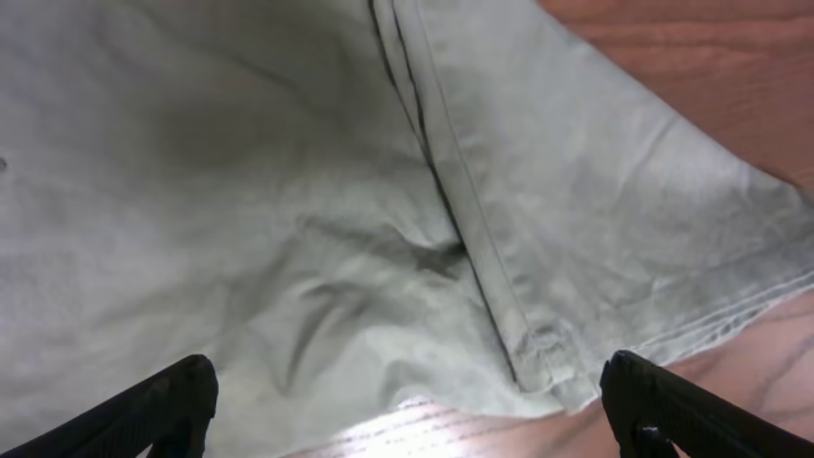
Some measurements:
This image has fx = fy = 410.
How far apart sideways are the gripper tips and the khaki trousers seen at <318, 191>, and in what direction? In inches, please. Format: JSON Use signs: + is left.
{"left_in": 1.6}
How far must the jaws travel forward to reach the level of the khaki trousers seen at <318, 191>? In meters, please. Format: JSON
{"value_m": 0.107}
